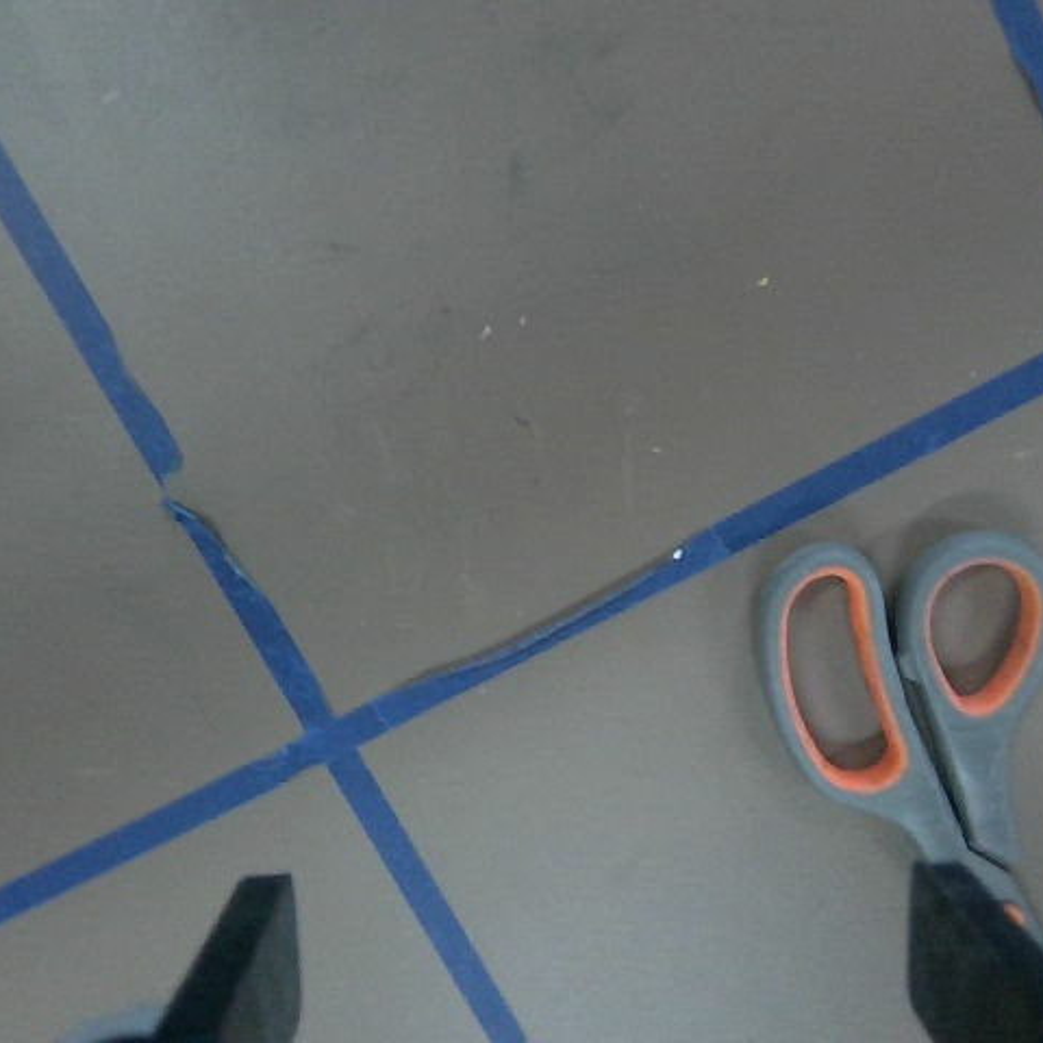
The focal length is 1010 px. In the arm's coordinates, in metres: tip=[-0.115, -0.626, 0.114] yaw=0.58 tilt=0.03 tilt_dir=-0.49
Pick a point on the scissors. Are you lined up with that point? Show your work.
Scissors: pixel (939, 776)
Going straight down, the gripper lands at: (563, 685)
Offset right in the picture ≈ 0.103 m
Offset up in the picture ≈ -0.029 m
Picture right, in the arm's axes = (cos(yaw), sin(yaw)) = (cos(0.58), sin(0.58)) = (0.836, 0.548)
Picture up, in the arm's axes = (-sin(yaw), cos(yaw)) = (-0.548, 0.836)
Move = offset right · picture right + offset up · picture up = 0.103 · (0.836, 0.548) + (-0.029) · (-0.548, 0.836) = (0.102, 0.032) m
New position = tip + move = (-0.115, -0.626) + (0.102, 0.032) = (-0.013, -0.594) m
Distance to move = √(0.102² + 0.032²) = 0.107 m
Lined up (within 0.02 m)? 0.107 ≥ 0.02, so no
